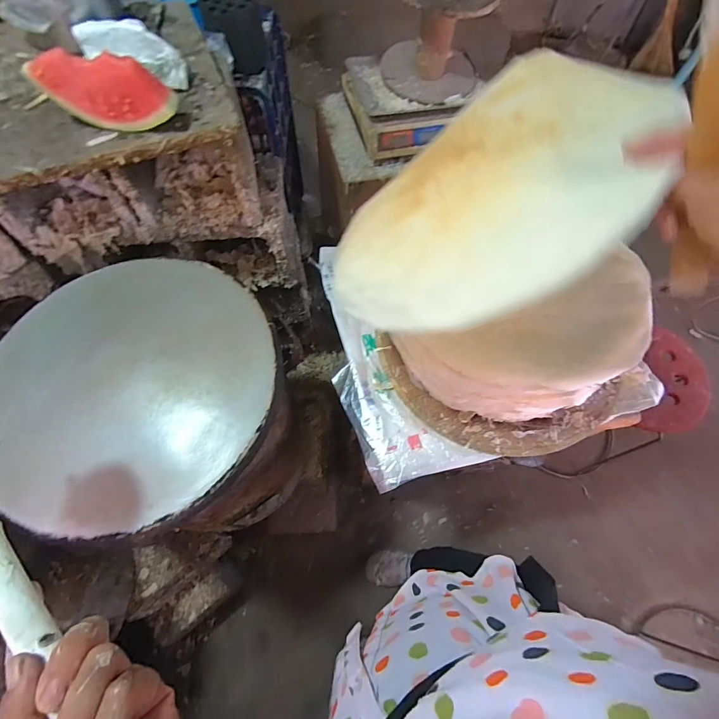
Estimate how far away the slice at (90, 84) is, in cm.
45.7
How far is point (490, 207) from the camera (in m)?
0.388
